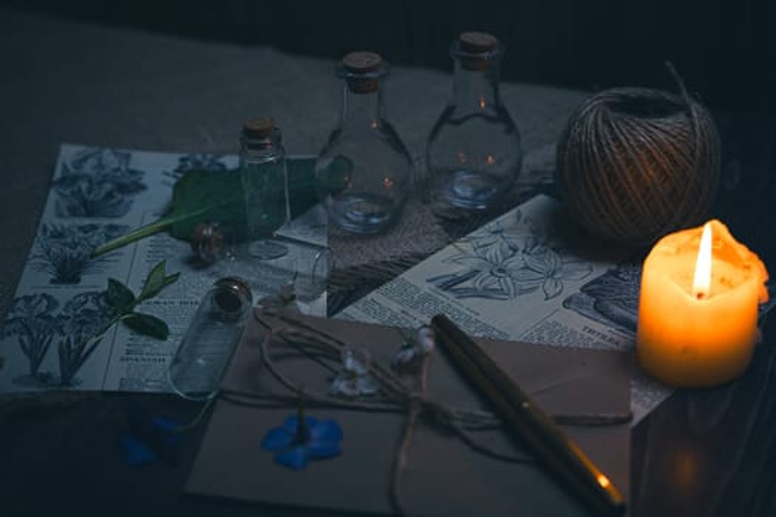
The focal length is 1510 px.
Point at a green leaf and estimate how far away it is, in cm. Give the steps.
Pixel: (219, 201)
Opposite edges: (92, 251), (314, 175)
Size in the image = √((314 − 92)² + (251 − 175)²) = 235 px
Real size ≈ 12.4 cm
Depth = focal length × real size / size in the image = 1510 × 12.4 / 235 = 79.7 cm
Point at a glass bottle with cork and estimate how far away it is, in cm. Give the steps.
Pixel: (473, 136)
Opposite edges: (466, 216), (479, 33)
Size in the image = √((479 − 466)² + (216 − 33)²) = 183 px
Real size ≈ 9.8 cm
Depth = focal length × real size / size in the image = 1510 × 9.8 / 183 = 80.9 cm
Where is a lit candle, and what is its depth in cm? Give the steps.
Pixel: (699, 307)
Opposite edges: (683, 386), (716, 220)
Size in the image = √((716 − 683)² + (386 − 220)²) = 169 px
Real size ≈ 7.5 cm
Depth = focal length × real size / size in the image = 1510 × 7.5 / 169 = 67.0 cm
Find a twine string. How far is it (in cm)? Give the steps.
Pixel: (639, 163)
Opposite edges: (566, 200), (714, 124)
Size in the image = √((714 − 566)² + (200 − 124)²) = 166 px
Real size ≈ 8.1 cm
Depth = focal length × real size / size in the image = 1510 × 8.1 / 166 = 73.7 cm
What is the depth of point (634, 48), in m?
0.923
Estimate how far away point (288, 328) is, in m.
0.691
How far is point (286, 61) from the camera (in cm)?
98.3
